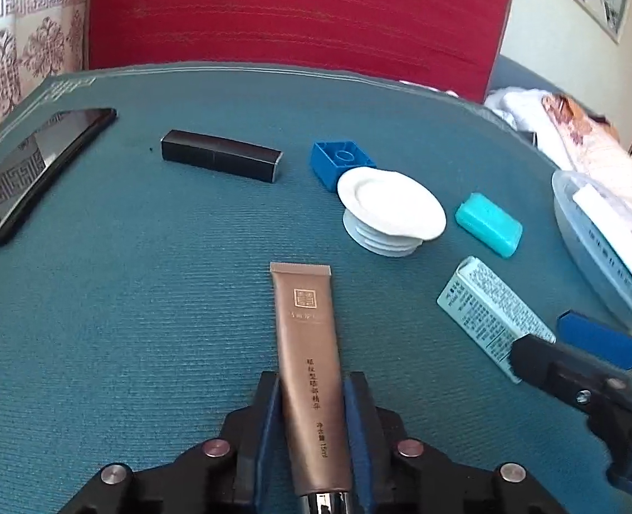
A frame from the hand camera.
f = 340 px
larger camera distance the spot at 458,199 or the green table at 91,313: the spot at 458,199
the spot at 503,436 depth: 123 millimeters
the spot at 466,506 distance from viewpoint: 57 millimeters
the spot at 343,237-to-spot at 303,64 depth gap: 911 millimeters
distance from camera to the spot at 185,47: 918 millimeters
